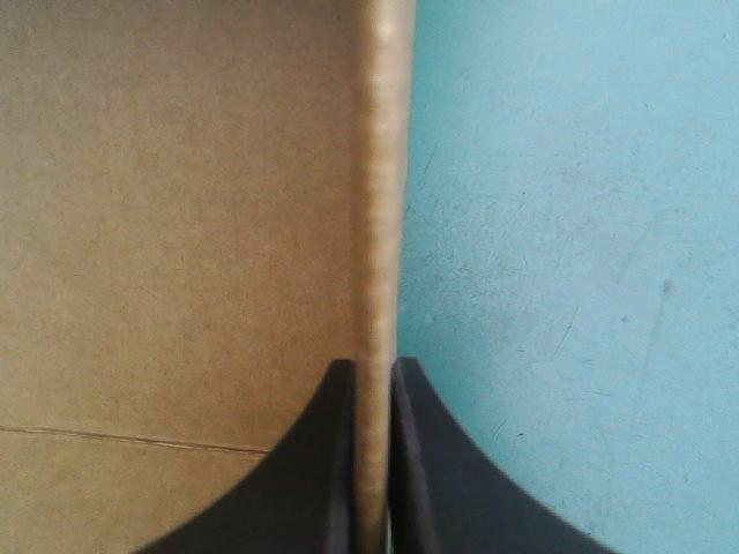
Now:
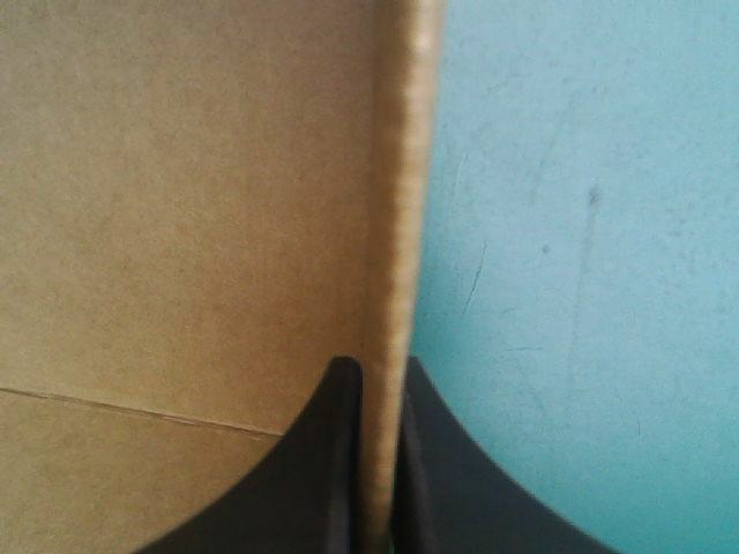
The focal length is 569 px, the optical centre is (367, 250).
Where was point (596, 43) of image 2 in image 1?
[681, 179]
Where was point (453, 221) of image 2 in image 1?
[553, 285]
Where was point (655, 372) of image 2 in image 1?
[704, 433]
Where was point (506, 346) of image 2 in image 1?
[582, 388]
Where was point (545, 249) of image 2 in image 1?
[624, 320]
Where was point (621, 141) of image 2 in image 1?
[694, 251]
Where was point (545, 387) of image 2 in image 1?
[611, 427]
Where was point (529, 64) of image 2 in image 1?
[627, 185]
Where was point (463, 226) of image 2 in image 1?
[561, 290]
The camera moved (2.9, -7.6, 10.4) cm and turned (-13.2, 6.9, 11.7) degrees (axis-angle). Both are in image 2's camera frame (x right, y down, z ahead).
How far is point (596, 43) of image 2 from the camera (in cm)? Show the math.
Same point in image 1: (681, 179)
Lens distortion: small
Corrected for the turn = (681, 179) rotated by (13.2, -6.9, -11.7) degrees = (581, -10)
Parallax in y = -10 - 43 = -53 px
Pixels from centre = -10 - 250 = -260 px
Depth = (focal length * move down - pixels from centre * move ahead) / parallax = (569 * (-7.6) - (-260) * 10.4) / (-53) = (-4324.4 - (-2704)) / (-53) = -1620.4 / (-53) = 30.6 cm
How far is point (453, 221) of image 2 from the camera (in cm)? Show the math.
Same point in image 1: (553, 285)
Lens distortion: small
Corrected for the turn = (553, 285) rotated by (13.2, -6.9, -11.7) degrees = (473, 123)
Parallax in y = 123 - 221 = -98 px
Pixels from centre = 123 - 250 = -127 px
Depth = (focal length * move down - pixels from centre * move ahead) / parallax = (569 * (-7.6) - (-127) * 10.4) / (-98) = (-4324.4 - (-1320.8)) / (-98) = -3003.6 / (-98) = 30.6 cm
